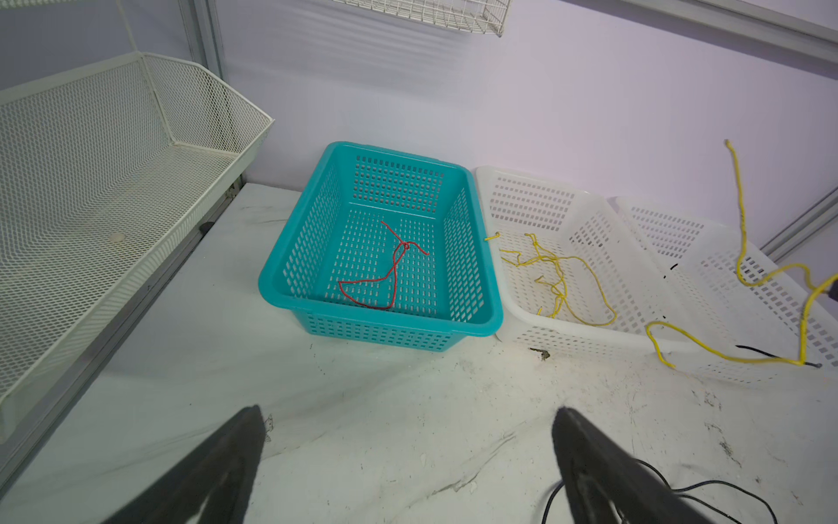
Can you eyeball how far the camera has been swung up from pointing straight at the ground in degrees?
47°.
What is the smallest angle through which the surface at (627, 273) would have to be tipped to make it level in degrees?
76°.
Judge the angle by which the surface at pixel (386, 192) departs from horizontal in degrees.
77°.
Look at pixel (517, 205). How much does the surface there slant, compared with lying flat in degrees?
78°.
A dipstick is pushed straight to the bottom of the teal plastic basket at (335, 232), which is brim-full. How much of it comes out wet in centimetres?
10.2cm.
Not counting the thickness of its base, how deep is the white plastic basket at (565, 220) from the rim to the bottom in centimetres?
9.7cm.
